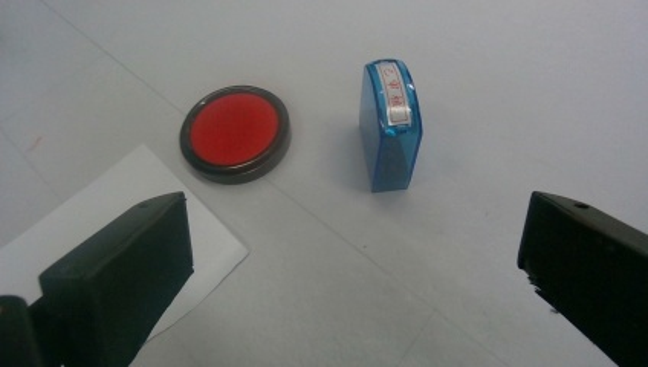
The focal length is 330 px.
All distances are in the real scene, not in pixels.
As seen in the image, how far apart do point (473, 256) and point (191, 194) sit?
0.531 ft

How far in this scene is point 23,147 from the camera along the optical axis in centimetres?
22.7

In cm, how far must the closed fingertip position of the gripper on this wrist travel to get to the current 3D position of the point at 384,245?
7.4

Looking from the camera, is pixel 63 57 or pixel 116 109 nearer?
pixel 116 109

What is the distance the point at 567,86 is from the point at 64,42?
0.386 m

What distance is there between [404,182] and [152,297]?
14.1 centimetres

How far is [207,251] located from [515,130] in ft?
0.646

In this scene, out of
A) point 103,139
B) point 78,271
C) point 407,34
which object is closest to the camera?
point 78,271

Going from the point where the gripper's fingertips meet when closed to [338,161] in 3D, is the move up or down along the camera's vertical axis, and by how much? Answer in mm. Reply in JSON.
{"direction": "up", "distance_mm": 20}

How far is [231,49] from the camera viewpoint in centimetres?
25.7

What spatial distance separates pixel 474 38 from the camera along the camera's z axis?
0.799ft

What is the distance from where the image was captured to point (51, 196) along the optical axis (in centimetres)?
20.7

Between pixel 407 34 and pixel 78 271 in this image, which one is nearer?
pixel 78 271

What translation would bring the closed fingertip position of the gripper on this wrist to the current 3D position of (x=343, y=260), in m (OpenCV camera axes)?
(0.002, 0.034, 0.063)

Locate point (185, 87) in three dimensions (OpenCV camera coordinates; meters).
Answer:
(-0.101, -0.069, 0.242)

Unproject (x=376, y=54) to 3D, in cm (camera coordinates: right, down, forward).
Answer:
(3.9, -9.4, 24.3)

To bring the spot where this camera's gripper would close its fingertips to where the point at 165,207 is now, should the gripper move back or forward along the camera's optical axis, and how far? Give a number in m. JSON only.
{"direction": "back", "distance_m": 0.034}

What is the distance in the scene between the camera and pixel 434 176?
0.193m

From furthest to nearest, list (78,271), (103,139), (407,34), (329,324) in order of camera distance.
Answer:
(407,34) > (103,139) > (329,324) > (78,271)

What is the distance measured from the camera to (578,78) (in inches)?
8.62

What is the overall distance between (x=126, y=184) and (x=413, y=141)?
0.175 metres

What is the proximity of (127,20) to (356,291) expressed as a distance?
11.50 inches

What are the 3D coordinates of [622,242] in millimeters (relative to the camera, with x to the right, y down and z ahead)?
(57, 11, 63)

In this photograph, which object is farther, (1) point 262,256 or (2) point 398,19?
(2) point 398,19

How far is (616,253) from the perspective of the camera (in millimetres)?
64

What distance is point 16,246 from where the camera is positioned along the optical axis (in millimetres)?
193

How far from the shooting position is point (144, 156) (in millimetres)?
216
